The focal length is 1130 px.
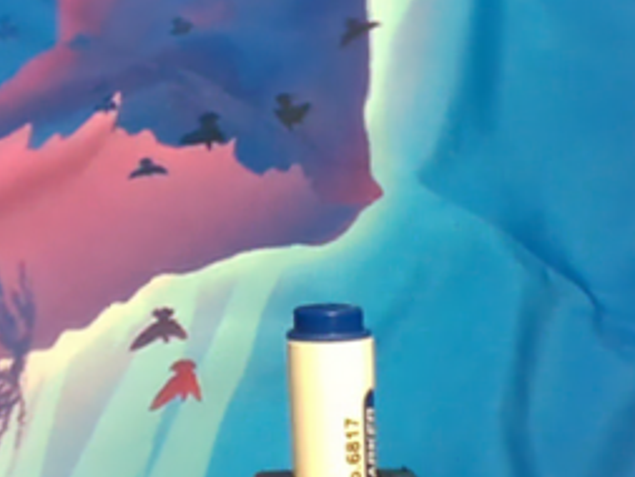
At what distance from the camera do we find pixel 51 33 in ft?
1.29

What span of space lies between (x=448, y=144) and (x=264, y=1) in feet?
0.29

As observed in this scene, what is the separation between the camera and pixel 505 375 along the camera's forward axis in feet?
1.38

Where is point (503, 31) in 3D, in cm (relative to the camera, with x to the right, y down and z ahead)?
(7.5, -8.4, 48.0)

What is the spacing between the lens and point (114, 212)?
38.1 cm

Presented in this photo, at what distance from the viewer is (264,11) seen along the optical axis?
0.44 meters

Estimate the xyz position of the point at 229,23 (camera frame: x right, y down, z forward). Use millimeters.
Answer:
(-33, -81, 427)

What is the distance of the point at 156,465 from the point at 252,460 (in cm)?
3.3

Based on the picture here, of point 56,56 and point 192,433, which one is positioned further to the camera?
point 56,56

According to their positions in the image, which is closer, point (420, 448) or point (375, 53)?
point (420, 448)

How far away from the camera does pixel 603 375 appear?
43.8 cm

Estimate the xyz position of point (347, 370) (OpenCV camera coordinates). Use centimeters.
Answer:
(0.4, 1.7, 14.8)

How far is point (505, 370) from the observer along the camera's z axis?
1.377 ft

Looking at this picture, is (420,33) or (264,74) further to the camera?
(420,33)

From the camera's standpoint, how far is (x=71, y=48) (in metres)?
0.40

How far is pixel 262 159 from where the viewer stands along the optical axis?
41.2 cm

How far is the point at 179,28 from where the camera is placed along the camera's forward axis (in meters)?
0.42

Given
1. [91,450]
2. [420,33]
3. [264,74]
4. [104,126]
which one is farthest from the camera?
[420,33]

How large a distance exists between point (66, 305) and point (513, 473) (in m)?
0.17

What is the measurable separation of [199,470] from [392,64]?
7.09 inches

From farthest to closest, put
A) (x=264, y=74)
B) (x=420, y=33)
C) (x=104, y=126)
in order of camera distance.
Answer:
(x=420, y=33) > (x=264, y=74) > (x=104, y=126)

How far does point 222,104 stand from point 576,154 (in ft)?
0.49

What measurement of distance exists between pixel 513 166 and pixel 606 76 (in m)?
0.07
